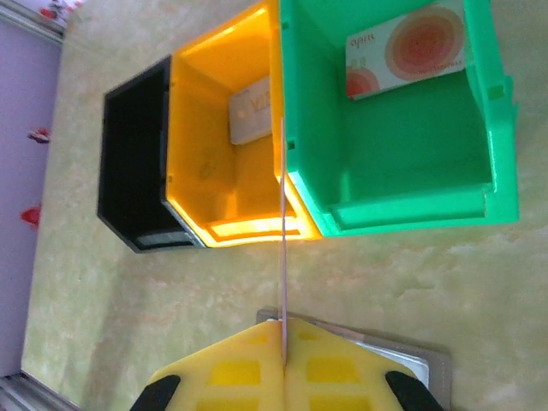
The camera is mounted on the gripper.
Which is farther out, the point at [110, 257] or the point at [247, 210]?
point at [110, 257]
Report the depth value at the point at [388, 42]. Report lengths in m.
0.254
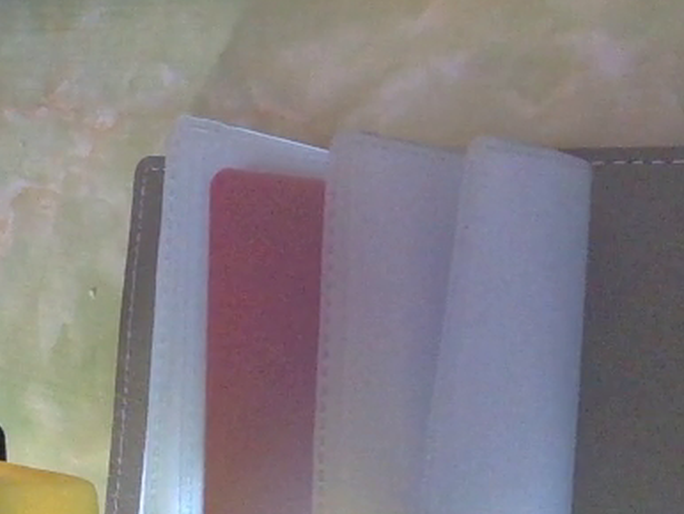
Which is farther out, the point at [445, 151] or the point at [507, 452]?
point at [445, 151]
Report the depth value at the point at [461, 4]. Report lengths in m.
0.142
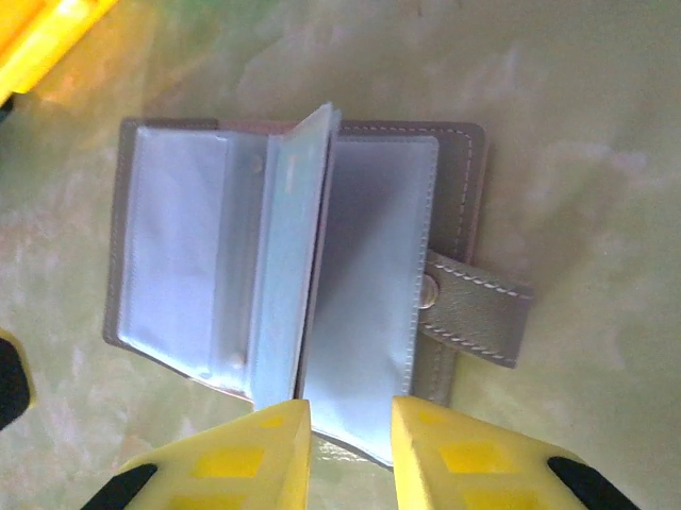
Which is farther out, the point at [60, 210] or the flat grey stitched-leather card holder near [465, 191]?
point at [60, 210]
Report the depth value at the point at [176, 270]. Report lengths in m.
0.164
